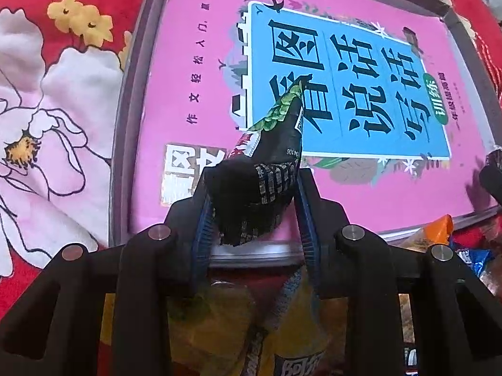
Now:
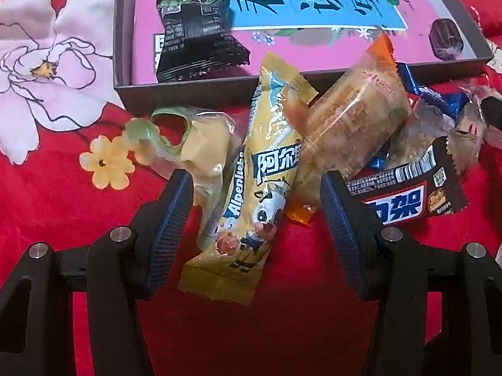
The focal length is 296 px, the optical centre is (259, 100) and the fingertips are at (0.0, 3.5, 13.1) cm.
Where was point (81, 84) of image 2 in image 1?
[65, 190]
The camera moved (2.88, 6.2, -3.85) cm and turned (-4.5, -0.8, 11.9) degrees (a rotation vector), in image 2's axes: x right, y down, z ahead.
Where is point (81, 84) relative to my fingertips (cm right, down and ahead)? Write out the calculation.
Same point in image 1: (65, 190)
Lens distortion: too large to triangulate
Depth ~ 15.9 cm
Right of the camera ~ -11.0 cm
Down from the camera ~ -1.0 cm
From the fingertips = (right, down, depth) - fingertips = (-11.0, -1.0, 15.9) - (0.0, 3.5, 13.1) = (-11.0, -4.5, 2.8) cm
Would the fingertips close on that exact spot? no
